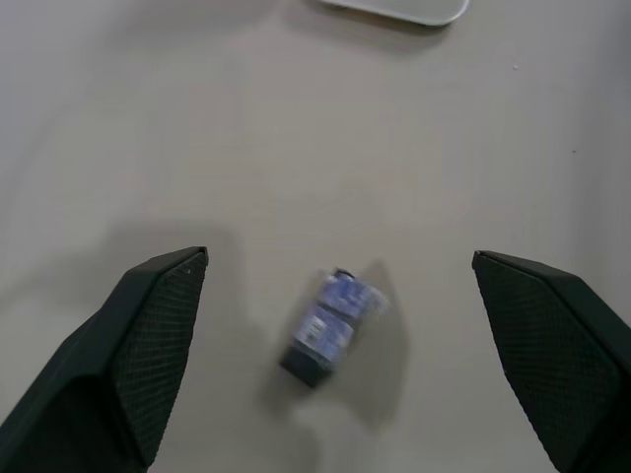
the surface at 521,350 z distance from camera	8 centimeters.
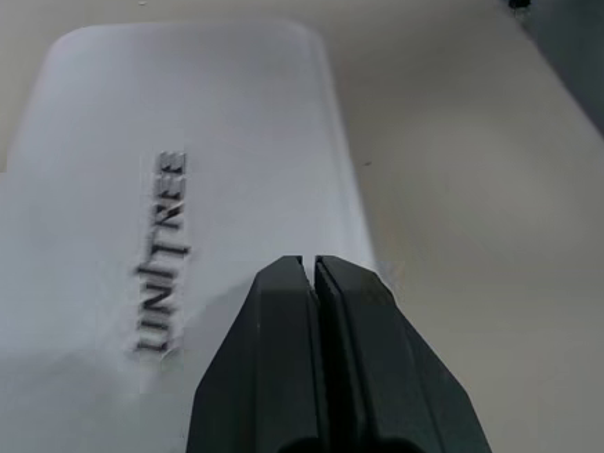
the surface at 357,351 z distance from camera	7 centimeters.
